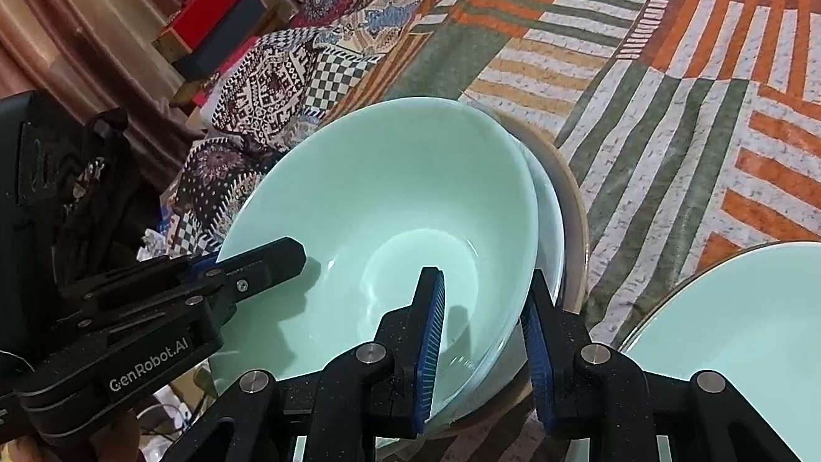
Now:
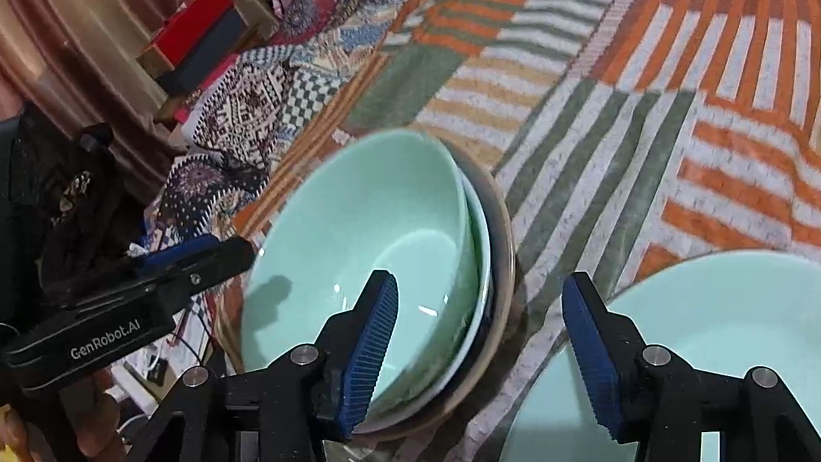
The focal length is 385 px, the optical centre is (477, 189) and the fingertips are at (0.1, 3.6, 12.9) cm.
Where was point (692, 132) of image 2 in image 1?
[748, 122]
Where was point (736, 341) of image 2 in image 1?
[794, 332]
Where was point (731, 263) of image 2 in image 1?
[790, 254]
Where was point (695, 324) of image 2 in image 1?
[754, 315]
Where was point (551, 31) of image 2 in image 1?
[596, 14]
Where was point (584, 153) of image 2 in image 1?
[640, 138]
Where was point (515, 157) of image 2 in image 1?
[568, 140]
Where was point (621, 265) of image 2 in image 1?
[683, 255]
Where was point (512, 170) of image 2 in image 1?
[566, 154]
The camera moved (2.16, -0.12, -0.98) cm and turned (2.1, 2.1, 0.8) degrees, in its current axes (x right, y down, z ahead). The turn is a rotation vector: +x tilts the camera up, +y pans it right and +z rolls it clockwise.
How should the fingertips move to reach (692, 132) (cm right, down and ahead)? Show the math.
Same point in image 1: (748, 122)
Lens distortion: too large to triangulate
Depth ~ 17.9 cm
Right of the camera ~ 11.3 cm
Down from the camera ~ -3.0 cm
From the fingertips = (right, down, depth) - fingertips = (11.3, -3.0, 17.9) - (0.1, 3.6, 12.9) = (11.2, -6.6, 5.0) cm
If I closed now, would that point be between the fingertips? no
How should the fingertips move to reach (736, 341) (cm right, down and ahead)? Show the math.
Same point in image 1: (794, 332)
Lens distortion: too large to triangulate
Depth ~ 12.6 cm
Right of the camera ~ 10.9 cm
Down from the camera ~ 6.4 cm
From the fingertips = (right, down, depth) - fingertips = (10.9, 6.4, 12.6) - (0.1, 3.6, 12.9) = (10.8, 2.8, -0.3) cm
If I closed now, would that point be between the fingertips? no
